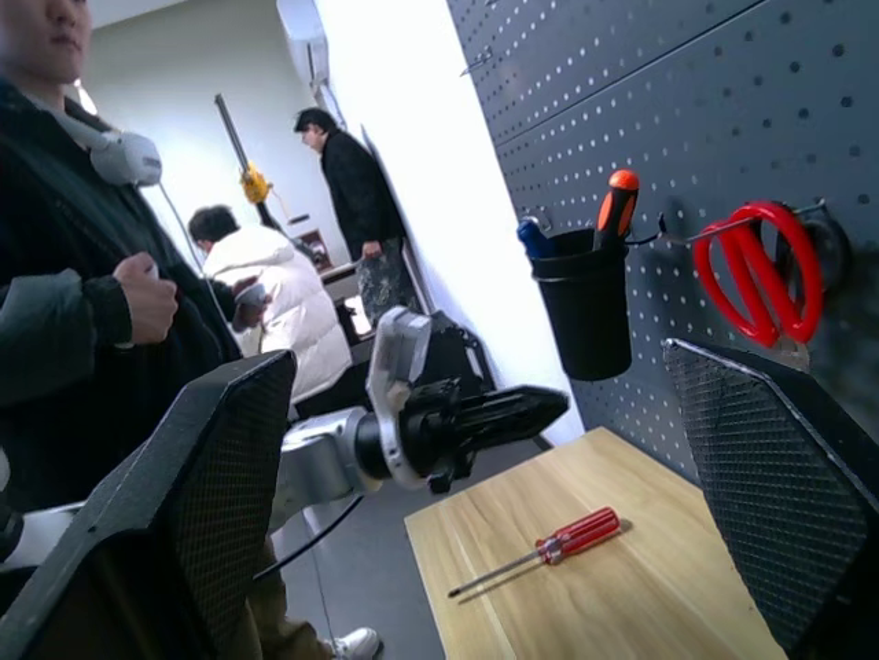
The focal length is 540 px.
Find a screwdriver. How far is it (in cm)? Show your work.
Location: (545, 547)
Edge pixels: (452, 597), (619, 517)
Apparent size = √((619 − 452)² + (597 − 517)²) = 185 px
Actual size ≈ 18.3 cm
Depth = focal length × actual size / apparent size = 540 × 18.3 / 185 = 53.4 cm
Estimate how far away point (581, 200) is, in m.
0.549
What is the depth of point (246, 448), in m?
0.077
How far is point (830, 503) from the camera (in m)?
0.063
